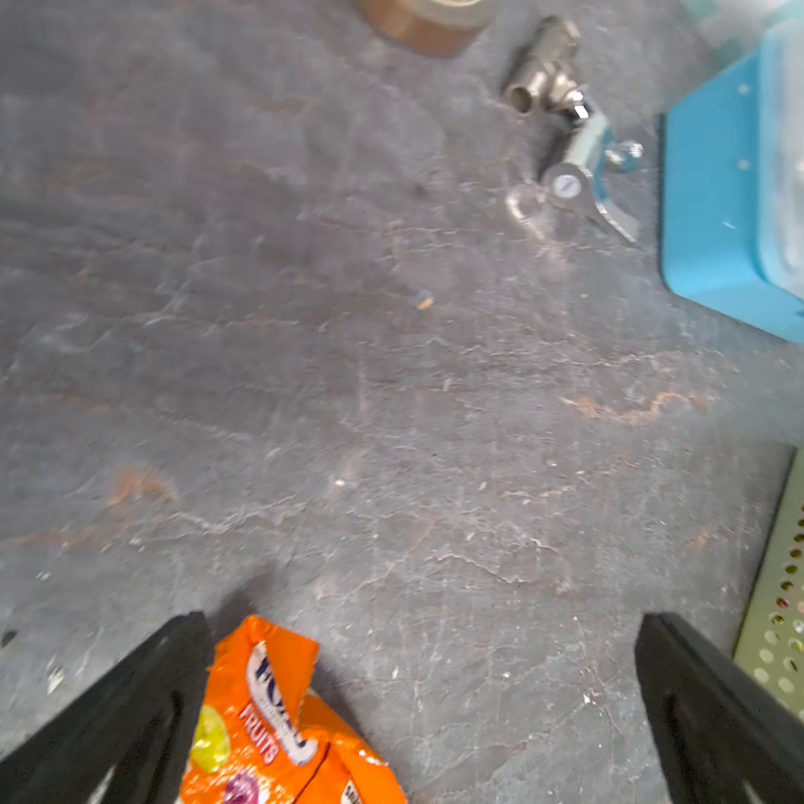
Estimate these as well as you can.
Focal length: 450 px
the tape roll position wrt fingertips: 1cm right, 13cm up, 20cm forward
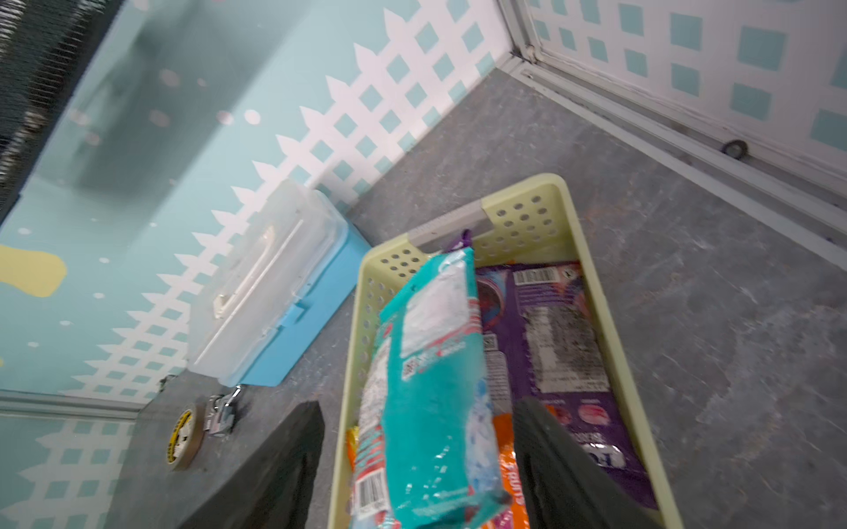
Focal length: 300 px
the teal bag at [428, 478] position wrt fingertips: 0cm right, 7cm down, 2cm forward
